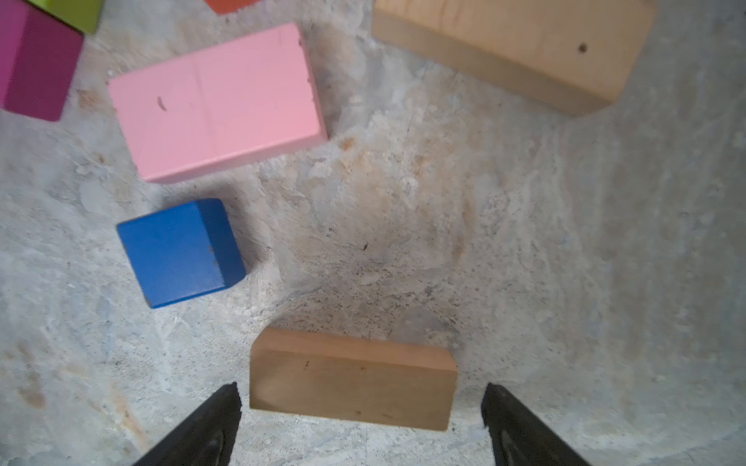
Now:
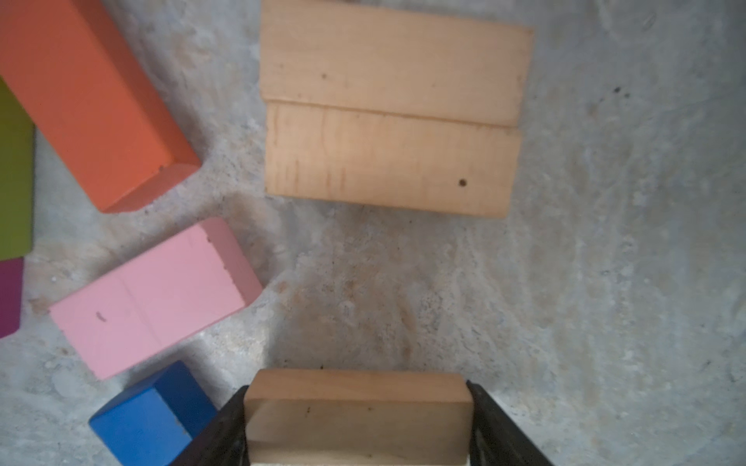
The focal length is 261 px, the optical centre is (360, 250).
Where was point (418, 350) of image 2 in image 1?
[470, 252]
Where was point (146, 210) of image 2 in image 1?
[227, 18]
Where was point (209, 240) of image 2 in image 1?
[300, 43]
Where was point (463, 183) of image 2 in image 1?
[583, 49]
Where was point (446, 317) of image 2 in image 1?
[508, 221]
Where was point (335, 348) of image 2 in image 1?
[385, 226]
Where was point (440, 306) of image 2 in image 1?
[505, 208]
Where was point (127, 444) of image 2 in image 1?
[150, 262]
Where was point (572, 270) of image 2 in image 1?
[650, 202]
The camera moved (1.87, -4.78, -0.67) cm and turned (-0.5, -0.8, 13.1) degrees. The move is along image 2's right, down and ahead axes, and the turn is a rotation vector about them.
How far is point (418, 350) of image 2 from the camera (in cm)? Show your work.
Match in image 1: (470, 252)
Lens distortion: small
With the camera's turn undone = (470, 252) rotated by (0.5, 0.8, -13.1) degrees = (472, 224)
Disparity in y = 224 - 350 = -126 px
Pixels from centre = 224 - 250 = -26 px
Depth = (focal length · move down - pixels from centre · move ahead) / disparity = (261 · (-4.78) - (-26) · (-0.67)) / (-126) = (-1247.58 - 17.42) / (-126) = -1265 / (-126) = 10.0 cm
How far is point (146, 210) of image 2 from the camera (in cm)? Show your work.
Match in image 1: (227, 18)
Lens distortion: small, but non-square pixels can throw off triangulation
Estimated depth ≈ 9.4 cm
